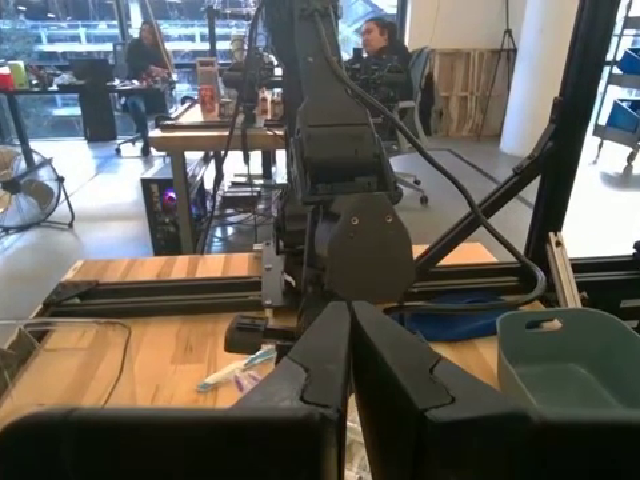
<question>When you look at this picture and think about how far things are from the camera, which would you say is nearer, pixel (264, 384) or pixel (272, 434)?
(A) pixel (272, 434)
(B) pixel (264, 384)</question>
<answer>(A) pixel (272, 434)</answer>
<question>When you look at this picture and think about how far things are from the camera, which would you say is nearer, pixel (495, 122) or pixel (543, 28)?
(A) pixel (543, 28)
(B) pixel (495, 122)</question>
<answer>(A) pixel (543, 28)</answer>
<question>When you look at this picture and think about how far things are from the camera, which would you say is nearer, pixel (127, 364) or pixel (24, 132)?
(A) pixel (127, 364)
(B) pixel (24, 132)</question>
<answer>(A) pixel (127, 364)</answer>
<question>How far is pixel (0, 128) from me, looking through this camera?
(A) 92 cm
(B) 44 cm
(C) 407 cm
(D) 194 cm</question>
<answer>(C) 407 cm</answer>
